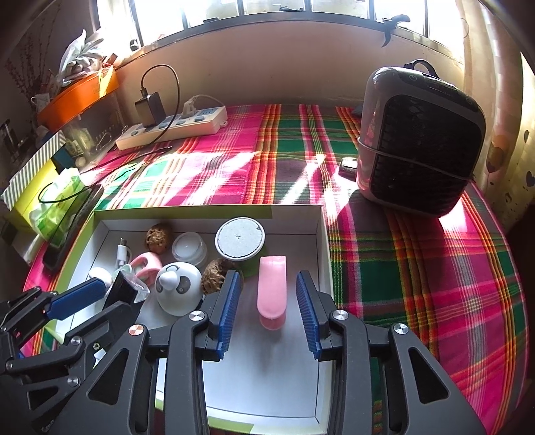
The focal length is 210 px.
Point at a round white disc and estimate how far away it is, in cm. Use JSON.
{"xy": [240, 238], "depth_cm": 13.5}
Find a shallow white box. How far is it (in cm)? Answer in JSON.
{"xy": [323, 234], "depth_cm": 13.2}
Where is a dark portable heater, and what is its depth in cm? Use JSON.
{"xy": [418, 147], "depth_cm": 11.7}
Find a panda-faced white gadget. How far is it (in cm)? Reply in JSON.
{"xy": [176, 293], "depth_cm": 12.7}
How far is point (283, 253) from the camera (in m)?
0.160
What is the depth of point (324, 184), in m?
0.208
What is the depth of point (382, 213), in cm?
17.7
